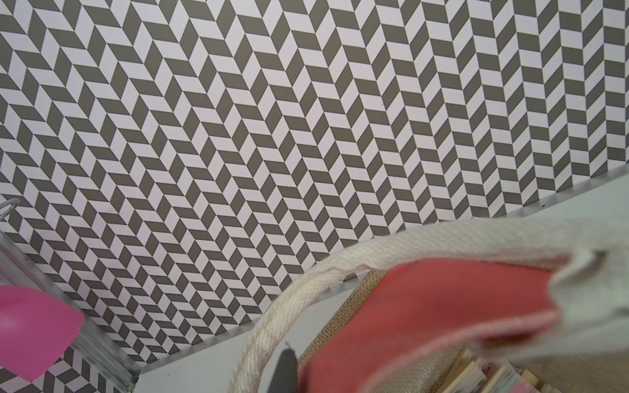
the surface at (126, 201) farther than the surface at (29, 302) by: 8 centimetres
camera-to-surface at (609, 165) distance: 50 centimetres
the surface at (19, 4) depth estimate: 29 centimetres
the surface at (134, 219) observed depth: 42 centimetres
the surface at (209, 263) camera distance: 48 centimetres
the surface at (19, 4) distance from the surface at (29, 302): 30 centimetres
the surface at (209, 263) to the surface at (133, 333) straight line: 19 centimetres
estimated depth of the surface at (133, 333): 52 centimetres
